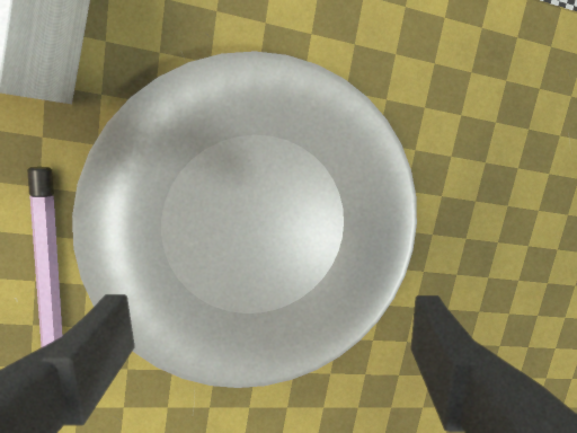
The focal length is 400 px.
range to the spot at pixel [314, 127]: 20.9 centimeters
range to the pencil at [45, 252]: 19.4 centimeters
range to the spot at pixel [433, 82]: 22.8 centimeters
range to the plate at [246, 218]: 21.7 centimeters
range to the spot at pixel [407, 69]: 22.3 centimeters
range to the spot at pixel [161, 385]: 23.2 centimeters
